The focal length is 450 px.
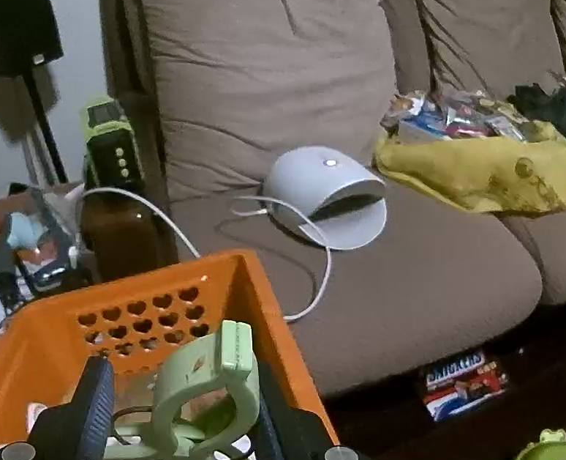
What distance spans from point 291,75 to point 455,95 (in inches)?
14.28

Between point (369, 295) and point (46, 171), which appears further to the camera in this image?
point (46, 171)

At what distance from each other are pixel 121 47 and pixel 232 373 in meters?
1.091

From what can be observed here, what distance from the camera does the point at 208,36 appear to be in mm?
813

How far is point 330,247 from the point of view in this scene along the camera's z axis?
668 millimetres

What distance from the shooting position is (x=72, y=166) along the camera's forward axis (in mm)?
1141

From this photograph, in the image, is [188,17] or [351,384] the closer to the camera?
[351,384]

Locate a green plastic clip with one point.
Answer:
(205, 397)

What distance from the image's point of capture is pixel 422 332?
59.1 centimetres

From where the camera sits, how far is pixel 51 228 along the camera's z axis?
0.711 metres

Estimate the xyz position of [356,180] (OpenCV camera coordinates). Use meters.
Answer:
(0.108, -0.071, 0.648)

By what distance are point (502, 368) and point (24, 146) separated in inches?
52.74

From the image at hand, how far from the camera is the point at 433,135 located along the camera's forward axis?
0.811 meters

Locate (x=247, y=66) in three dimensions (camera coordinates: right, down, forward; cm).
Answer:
(-5.8, -31.5, 83.1)

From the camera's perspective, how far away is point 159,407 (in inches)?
3.65

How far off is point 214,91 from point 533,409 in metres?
0.947

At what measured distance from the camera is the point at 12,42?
2.549 ft

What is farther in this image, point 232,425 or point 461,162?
point 461,162
